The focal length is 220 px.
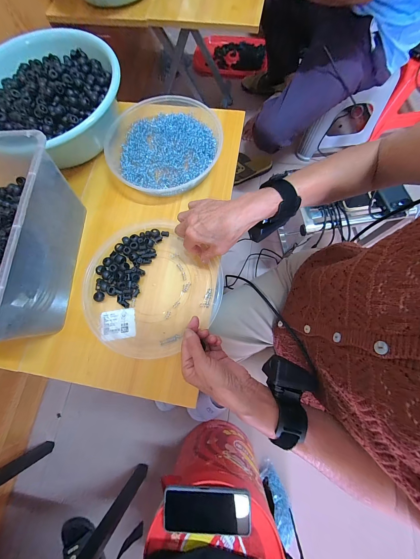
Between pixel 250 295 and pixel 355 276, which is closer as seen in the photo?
pixel 355 276

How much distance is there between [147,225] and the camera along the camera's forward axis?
0.41m

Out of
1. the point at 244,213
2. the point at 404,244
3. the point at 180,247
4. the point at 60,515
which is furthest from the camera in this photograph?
the point at 60,515

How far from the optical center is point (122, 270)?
38.3cm

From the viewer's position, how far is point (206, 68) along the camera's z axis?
1.17 metres

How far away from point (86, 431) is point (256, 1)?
4.865 feet

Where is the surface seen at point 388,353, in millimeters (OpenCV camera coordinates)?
(153, 63, 187)

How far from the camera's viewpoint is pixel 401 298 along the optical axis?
0.18 m

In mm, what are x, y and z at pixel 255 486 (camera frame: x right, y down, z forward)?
(101, 465, 489)

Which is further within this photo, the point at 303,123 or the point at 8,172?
the point at 303,123

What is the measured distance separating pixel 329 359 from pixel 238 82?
1409 mm

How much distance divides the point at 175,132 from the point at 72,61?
0.25 meters

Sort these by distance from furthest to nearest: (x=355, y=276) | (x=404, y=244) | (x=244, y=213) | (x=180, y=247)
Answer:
(x=180, y=247)
(x=244, y=213)
(x=355, y=276)
(x=404, y=244)

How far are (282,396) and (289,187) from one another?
268 mm

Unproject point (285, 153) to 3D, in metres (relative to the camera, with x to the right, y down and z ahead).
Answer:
(0.347, -0.579, 1.004)

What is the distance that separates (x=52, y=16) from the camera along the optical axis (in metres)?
0.60

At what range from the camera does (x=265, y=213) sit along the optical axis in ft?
0.95

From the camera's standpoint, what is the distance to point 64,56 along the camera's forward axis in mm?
459

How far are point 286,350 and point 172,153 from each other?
1.435 feet

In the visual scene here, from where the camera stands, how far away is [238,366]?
11.66 inches

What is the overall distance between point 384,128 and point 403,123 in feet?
0.24

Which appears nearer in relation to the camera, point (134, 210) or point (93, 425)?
point (134, 210)

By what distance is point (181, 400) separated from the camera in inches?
13.47
